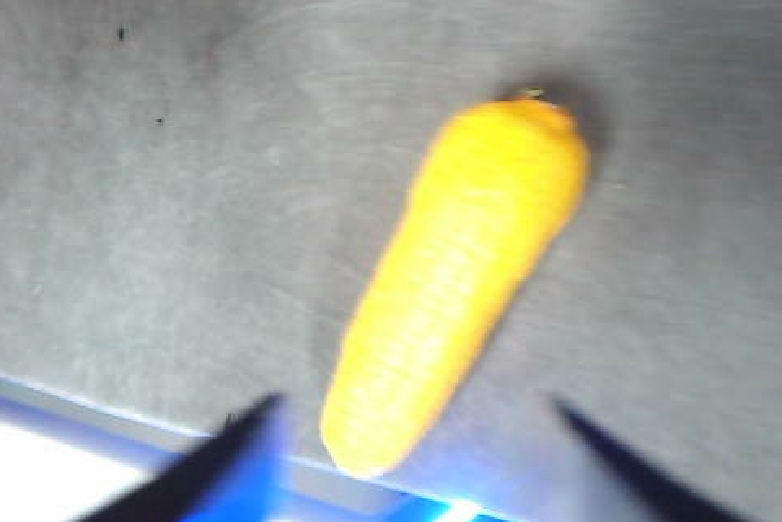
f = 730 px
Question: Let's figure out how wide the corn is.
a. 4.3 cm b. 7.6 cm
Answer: a

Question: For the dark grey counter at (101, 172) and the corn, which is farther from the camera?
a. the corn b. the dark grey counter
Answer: b

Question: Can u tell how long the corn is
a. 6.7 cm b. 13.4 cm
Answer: b

